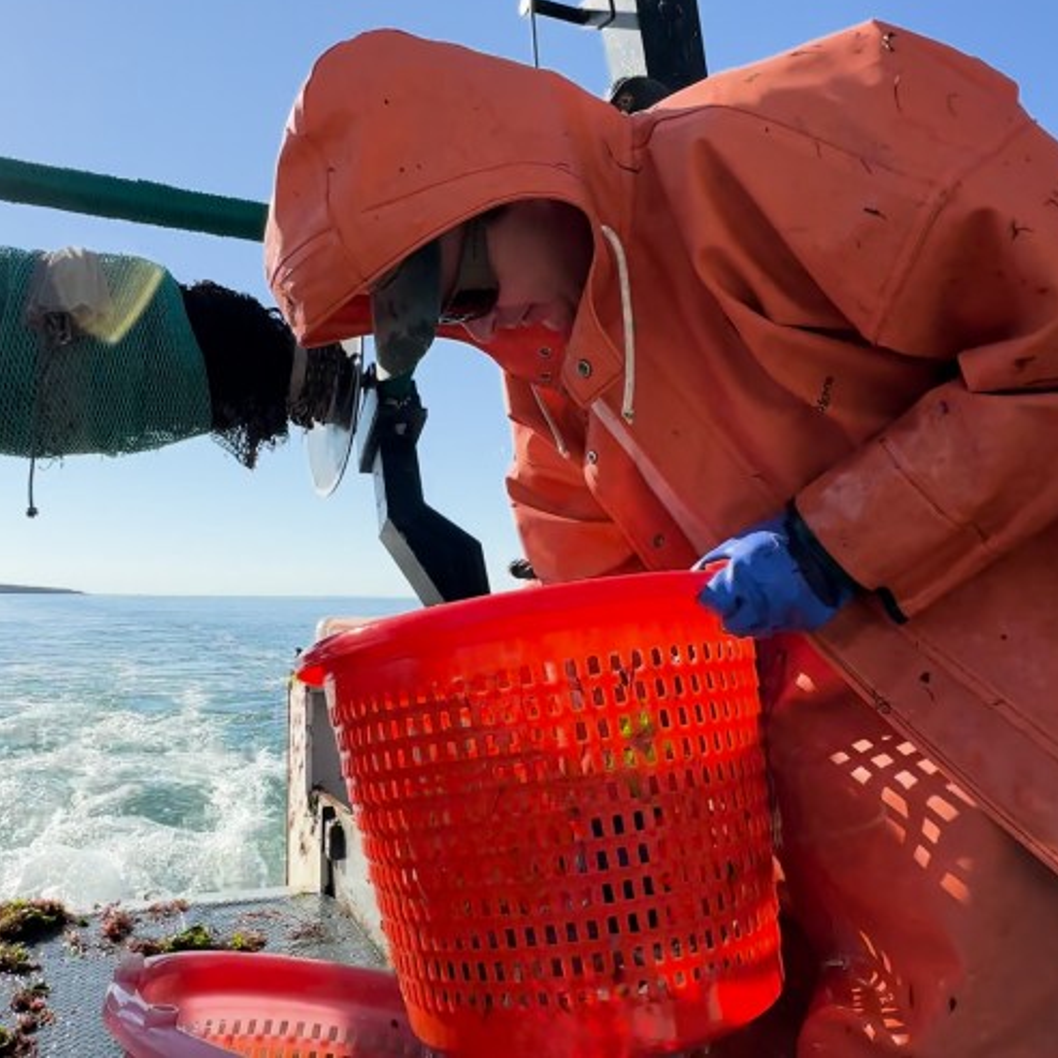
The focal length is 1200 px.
Query: 0.05m wide hole, the blue rubber glove near 775,579 pass or not
Result: no
